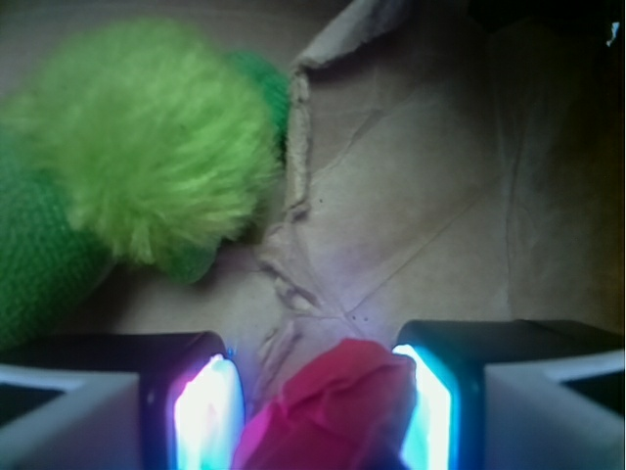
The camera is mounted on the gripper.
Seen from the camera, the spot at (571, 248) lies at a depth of seventy-two millimetres.
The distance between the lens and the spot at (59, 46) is seventy-seven millimetres.
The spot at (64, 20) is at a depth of seventy-nine millimetres.
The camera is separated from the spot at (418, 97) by seventy-seven millimetres.
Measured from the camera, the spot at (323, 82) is sixty-six millimetres away.
